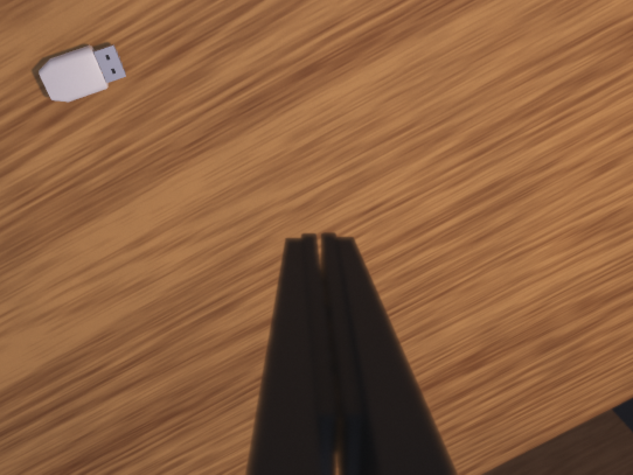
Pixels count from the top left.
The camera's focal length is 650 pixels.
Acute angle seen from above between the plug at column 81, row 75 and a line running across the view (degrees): 14
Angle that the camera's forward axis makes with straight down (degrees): 34
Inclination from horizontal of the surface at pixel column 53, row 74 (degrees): 7
